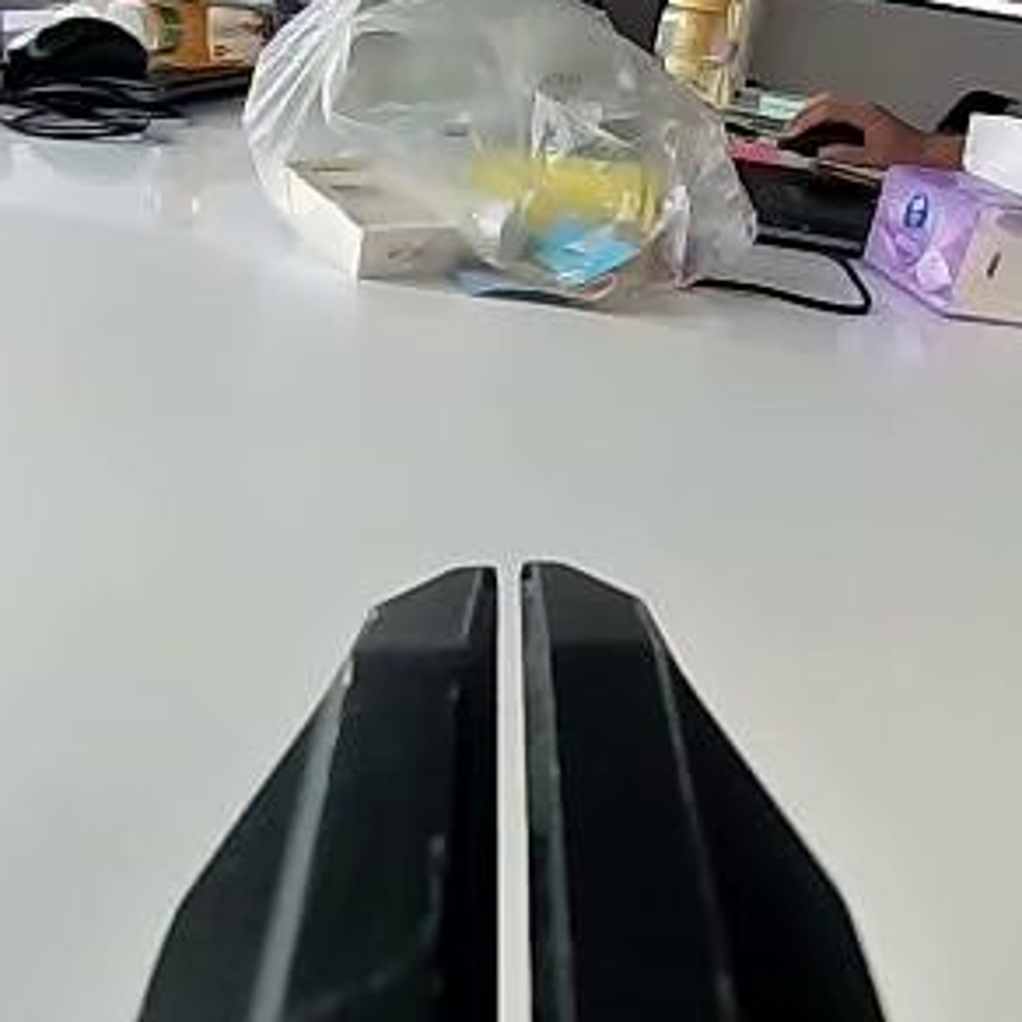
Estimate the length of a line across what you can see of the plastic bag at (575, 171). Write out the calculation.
Physical size ≈ 26.3 cm
Edge pixels: (282, 34), (745, 251)
Apparent size = √((745 - 282)² + (251 - 34)²) = 511 px
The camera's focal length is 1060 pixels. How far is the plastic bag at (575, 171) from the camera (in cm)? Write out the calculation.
Depth = focal length × physical size / apparent size = 1060 × 26.3 / 511 = 54.6 cm
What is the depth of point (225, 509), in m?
0.287
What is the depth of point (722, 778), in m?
0.069
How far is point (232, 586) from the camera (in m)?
0.253
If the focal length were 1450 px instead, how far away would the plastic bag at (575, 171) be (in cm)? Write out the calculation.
Depth = focal length × physical size / apparent size = 1450 × 26.3 / 511 = 74.6 cm
